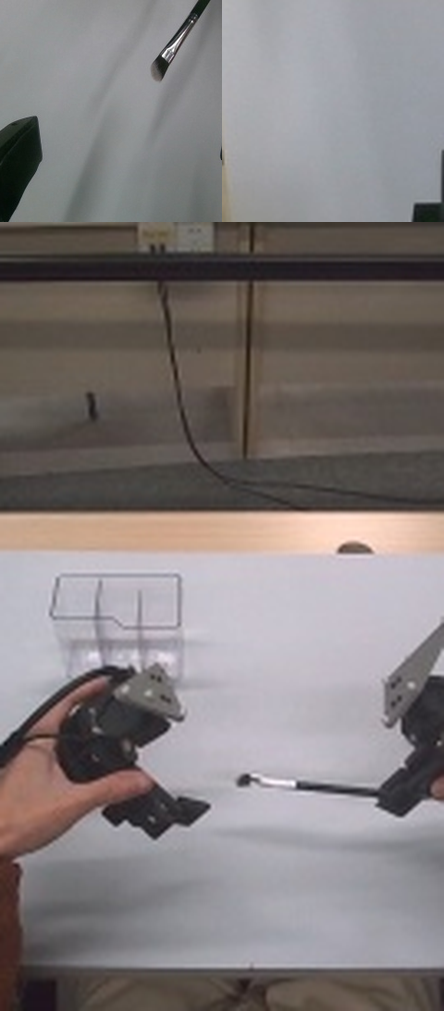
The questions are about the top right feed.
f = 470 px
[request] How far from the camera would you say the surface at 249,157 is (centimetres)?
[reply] It's 20.7 centimetres away.
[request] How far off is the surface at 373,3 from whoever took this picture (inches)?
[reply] About 7.7 inches from the camera.
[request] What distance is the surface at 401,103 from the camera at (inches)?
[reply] Somewhere near 7.2 inches.
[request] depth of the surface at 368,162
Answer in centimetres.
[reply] The depth is 18.4 centimetres.
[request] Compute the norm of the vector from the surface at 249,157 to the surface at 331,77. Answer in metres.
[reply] Roughly 0.048 metres in a straight line.
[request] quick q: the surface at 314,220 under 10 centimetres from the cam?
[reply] No.
